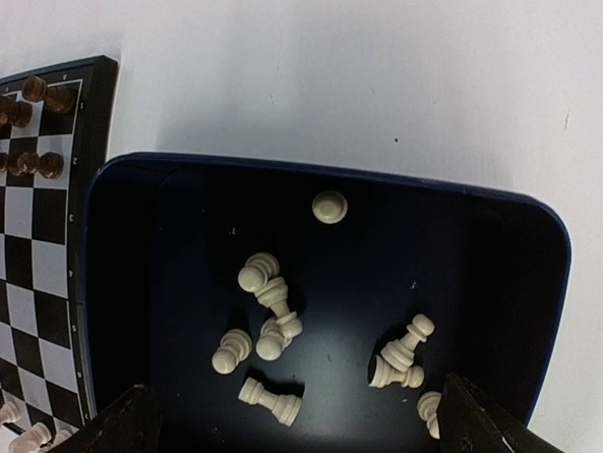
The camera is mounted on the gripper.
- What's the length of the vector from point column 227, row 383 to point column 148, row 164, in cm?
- 12.2 centimetres.
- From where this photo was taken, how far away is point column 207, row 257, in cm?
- 17.3 centimetres.
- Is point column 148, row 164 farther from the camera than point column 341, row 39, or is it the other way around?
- Point column 341, row 39.
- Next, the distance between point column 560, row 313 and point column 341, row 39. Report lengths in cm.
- 15.9 centimetres.
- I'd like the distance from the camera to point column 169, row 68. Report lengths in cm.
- 17.2 centimetres.
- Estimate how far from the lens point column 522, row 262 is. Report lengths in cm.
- 12.6 centimetres.
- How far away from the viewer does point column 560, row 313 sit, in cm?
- 9.9 centimetres.
